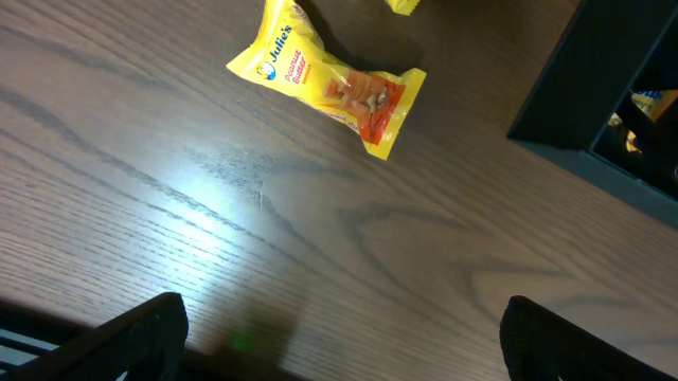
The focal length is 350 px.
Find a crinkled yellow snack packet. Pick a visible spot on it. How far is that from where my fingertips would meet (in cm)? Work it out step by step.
Where the fingertips would meet: at (337, 313), depth ≈ 9.5 cm
Crinkled yellow snack packet: at (286, 62), depth ≈ 21.3 cm
Forward = object depth − fingertip depth = 21.3 − 9.5 = 11.8 cm
Right of the fingertips ≈ -3.3 cm
Down from the fingertips ≈ -11.4 cm
Total distance = √(forward² + right² + down²) = √(11.8² + (-3.3)² + (-11.4)²) = 16.7 cm
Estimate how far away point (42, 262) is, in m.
0.254
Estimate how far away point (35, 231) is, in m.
0.248
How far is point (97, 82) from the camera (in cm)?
23.1
